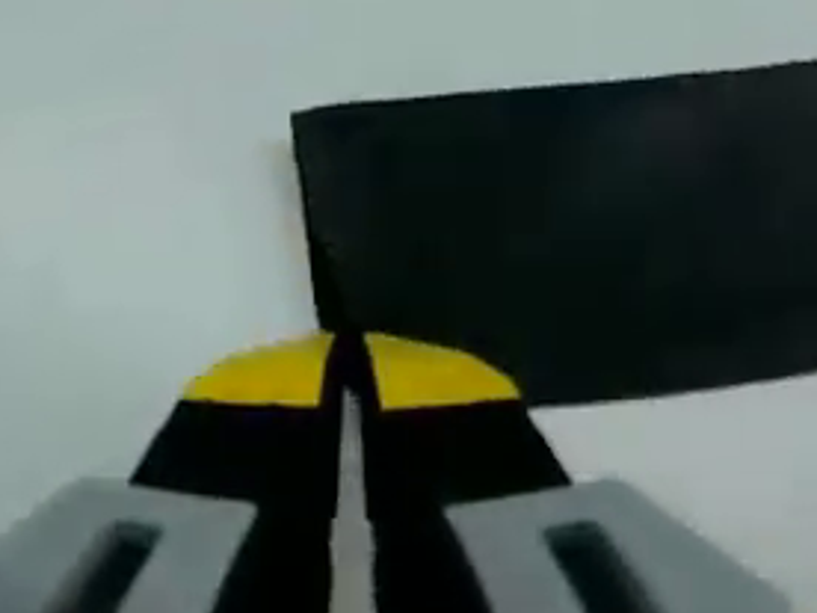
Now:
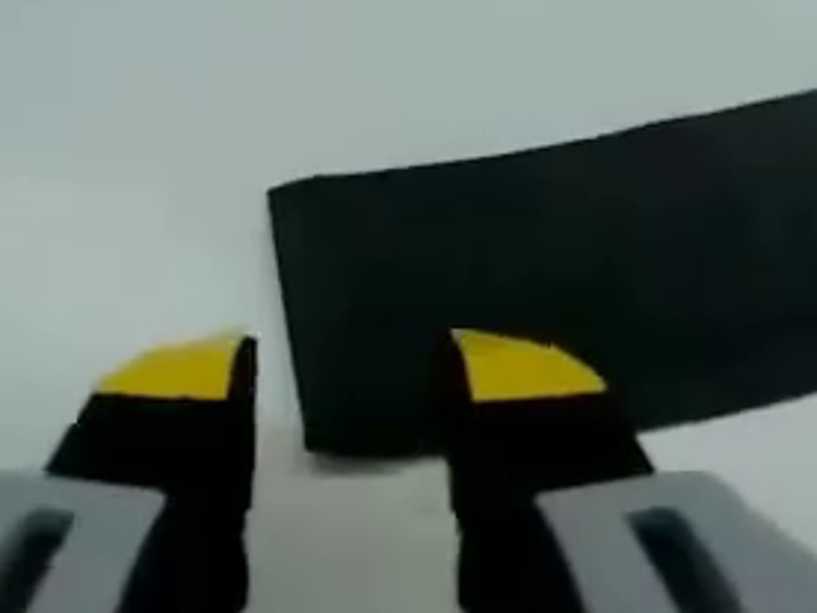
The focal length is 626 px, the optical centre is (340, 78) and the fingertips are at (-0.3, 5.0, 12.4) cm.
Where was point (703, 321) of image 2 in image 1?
[717, 285]
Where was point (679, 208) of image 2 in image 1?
[700, 166]
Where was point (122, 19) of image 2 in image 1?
out of view
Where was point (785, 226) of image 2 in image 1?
[801, 196]
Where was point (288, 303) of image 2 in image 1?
[310, 228]
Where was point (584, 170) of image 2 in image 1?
[610, 116]
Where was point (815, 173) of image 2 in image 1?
out of view
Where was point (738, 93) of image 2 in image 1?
[764, 54]
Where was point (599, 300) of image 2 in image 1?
[611, 257]
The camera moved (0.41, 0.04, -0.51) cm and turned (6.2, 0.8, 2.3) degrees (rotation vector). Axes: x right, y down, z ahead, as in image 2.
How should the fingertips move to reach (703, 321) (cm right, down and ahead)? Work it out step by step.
In image 1: (717, 285)
Lens distortion: too large to triangulate
Estimated depth ~ 14.2 cm
Right of the camera ~ 10.0 cm
Down from the camera ~ 6.7 cm
Offset = (right, down, depth) - fingertips = (10.0, 6.7, 14.2) - (-0.3, 5.0, 12.4) = (10.3, 1.7, 1.8) cm
Is that point where the fingertips would close? no
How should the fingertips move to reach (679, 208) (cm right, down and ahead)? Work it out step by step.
In image 1: (700, 166)
Lens distortion: too large to triangulate
Estimated depth ~ 17.2 cm
Right of the camera ~ 10.6 cm
Down from the camera ~ 4.1 cm
Offset = (right, down, depth) - fingertips = (10.6, 4.1, 17.2) - (-0.3, 5.0, 12.4) = (10.9, -0.9, 4.8) cm
Is that point where the fingertips would close? no
